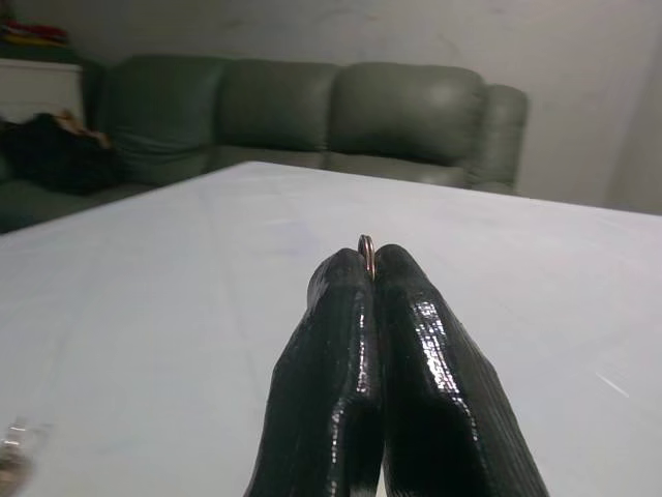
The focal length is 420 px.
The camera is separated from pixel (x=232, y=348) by 26.5 centimetres.
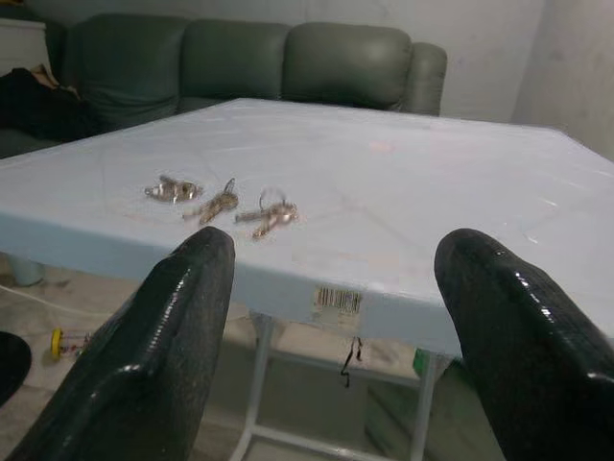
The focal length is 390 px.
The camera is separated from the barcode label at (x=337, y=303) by 25.3 centimetres.
